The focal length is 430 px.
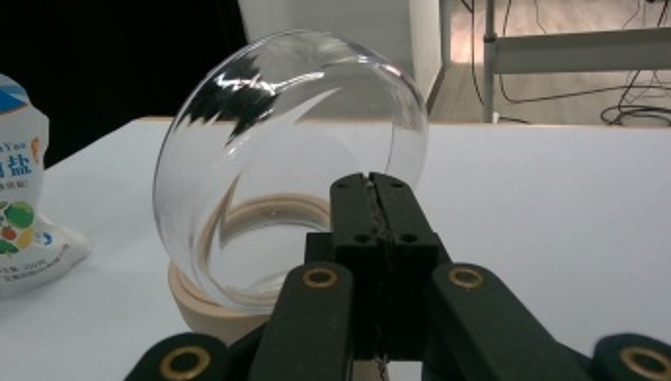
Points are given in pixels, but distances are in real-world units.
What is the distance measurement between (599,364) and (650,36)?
6.073 feet

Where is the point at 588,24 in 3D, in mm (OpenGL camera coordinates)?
(1581, 1039, -2633)

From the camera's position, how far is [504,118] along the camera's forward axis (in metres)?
1.911

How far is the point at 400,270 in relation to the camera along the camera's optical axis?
0.080 m

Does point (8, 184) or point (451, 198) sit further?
point (451, 198)

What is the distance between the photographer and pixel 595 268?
264 mm

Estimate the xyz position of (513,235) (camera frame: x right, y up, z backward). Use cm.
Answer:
(12.6, -3.2, -30.0)

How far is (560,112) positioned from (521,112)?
0.159m

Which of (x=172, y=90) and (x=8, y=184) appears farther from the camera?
(x=172, y=90)

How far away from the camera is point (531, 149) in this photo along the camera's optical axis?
0.394 metres

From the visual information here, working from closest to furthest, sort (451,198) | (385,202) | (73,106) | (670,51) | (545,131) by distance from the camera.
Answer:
(385,202) < (451,198) < (545,131) < (73,106) < (670,51)

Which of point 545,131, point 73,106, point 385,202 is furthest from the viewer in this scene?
point 73,106

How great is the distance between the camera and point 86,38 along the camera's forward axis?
4.239 feet

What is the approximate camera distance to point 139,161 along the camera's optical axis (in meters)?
0.505

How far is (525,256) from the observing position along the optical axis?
28.2cm

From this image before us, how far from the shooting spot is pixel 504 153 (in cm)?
39.7

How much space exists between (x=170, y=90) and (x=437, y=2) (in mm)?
1419

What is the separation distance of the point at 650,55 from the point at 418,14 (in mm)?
849

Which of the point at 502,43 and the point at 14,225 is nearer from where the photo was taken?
the point at 14,225

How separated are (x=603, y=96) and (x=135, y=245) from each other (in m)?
2.164

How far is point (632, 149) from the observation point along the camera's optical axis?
0.367 m

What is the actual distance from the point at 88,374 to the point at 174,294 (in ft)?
0.468

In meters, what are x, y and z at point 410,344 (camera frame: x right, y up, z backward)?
(0.015, -0.030, -0.084)
